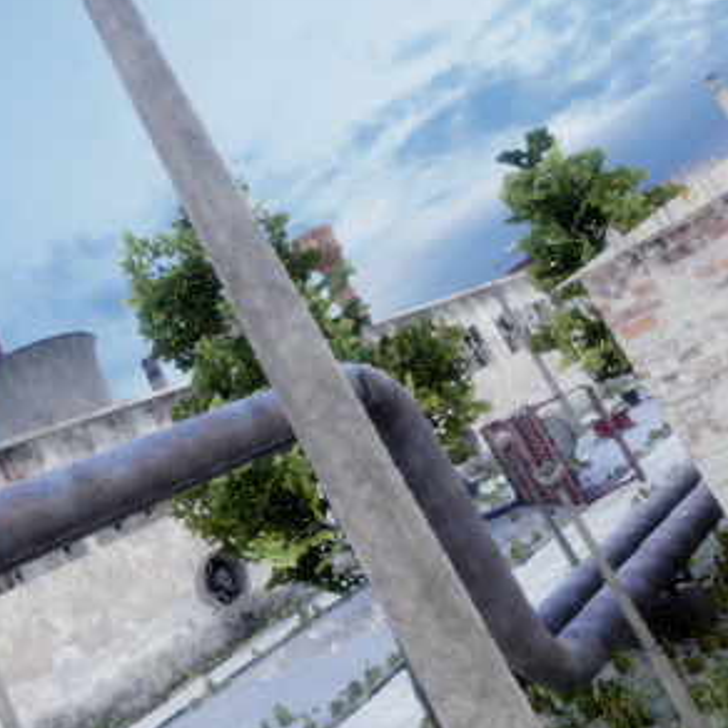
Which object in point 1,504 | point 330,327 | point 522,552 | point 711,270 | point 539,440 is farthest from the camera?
point 539,440

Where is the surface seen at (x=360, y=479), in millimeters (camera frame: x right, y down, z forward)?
(-59, 584, 4140)

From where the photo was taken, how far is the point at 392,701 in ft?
50.8

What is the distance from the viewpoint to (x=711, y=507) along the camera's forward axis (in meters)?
14.2

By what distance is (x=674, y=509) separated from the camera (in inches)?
558

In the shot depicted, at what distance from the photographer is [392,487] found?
4.19 metres

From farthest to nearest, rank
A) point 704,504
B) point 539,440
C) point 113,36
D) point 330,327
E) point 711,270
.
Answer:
point 539,440 > point 704,504 > point 330,327 > point 711,270 > point 113,36

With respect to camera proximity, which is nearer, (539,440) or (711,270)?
(711,270)

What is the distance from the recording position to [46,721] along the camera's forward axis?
2334 cm

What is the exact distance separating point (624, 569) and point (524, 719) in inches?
335

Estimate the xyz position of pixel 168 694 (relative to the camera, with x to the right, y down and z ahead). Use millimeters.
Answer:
(-6671, 10979, 26106)

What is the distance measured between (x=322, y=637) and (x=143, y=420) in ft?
37.3

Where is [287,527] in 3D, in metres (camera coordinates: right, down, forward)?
(-1.14, 2.25, 11.08)

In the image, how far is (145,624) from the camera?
88.8ft

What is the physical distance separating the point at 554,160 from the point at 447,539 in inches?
631

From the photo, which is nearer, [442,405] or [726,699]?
[726,699]

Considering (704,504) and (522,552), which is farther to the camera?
(522,552)

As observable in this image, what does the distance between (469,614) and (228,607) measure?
26.5 meters

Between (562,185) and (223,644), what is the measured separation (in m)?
19.3

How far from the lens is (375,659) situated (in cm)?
1904

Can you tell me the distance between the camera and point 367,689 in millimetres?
16597

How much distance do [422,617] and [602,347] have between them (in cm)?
1994

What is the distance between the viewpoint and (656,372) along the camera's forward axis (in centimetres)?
1016
